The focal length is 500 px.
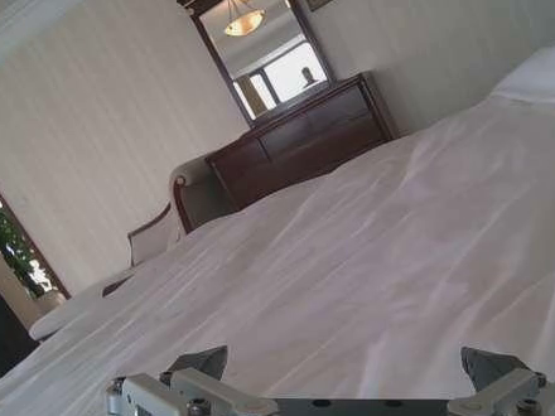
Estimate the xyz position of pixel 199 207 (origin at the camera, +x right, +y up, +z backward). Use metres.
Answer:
(-0.497, -0.004, -3.287)

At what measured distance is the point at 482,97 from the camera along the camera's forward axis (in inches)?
122.84

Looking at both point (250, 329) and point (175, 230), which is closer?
point (250, 329)

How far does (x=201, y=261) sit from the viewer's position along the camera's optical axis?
109.2cm

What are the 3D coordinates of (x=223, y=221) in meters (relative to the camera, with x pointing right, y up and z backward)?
(-0.170, -0.047, -1.622)

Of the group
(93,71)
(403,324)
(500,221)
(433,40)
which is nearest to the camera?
(403,324)

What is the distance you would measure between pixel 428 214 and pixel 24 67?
162.34 inches

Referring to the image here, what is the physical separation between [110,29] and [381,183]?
3.33 metres

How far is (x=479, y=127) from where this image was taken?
898mm

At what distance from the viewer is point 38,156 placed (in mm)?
4198

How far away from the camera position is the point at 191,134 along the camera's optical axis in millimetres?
3776

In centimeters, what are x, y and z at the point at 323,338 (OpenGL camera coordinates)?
(4.4, -12.5, -46.1)

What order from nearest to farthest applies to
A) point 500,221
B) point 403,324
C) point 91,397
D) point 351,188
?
point 403,324
point 500,221
point 91,397
point 351,188

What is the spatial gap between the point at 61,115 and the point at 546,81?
3.81 metres

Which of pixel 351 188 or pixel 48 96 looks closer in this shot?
pixel 351 188

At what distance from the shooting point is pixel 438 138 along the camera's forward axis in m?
1.00

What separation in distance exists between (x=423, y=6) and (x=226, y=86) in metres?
1.41

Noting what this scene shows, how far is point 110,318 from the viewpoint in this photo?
3.441 feet

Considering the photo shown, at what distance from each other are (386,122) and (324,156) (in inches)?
16.67

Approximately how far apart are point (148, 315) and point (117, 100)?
326.7 cm

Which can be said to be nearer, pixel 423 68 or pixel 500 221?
pixel 500 221

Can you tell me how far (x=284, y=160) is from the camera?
3.13 metres

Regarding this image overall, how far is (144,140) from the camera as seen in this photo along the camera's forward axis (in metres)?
3.90
